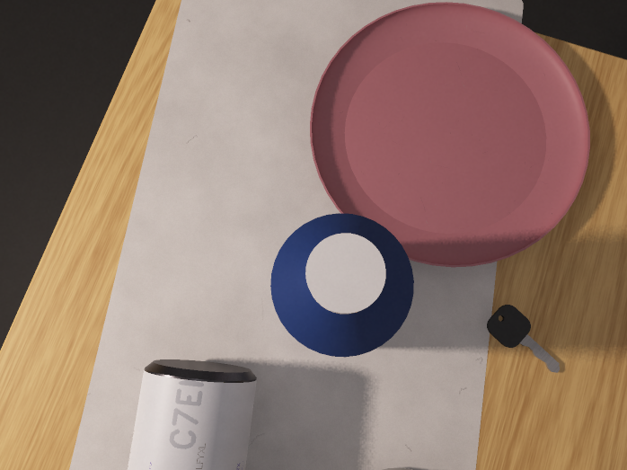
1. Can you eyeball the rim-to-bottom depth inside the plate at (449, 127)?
13 mm
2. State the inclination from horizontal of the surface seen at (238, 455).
68 deg
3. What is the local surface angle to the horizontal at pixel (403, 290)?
58 deg
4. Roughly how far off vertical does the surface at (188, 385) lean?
87 deg
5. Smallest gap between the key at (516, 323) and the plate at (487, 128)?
31 mm
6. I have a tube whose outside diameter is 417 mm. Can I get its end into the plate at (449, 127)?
no
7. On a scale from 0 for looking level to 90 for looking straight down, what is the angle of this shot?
80 deg
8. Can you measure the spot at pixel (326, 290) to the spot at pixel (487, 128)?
233 mm
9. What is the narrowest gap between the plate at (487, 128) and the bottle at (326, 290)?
9 mm
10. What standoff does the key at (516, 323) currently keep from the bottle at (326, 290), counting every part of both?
68 mm
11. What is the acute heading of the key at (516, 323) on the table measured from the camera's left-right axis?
44 deg
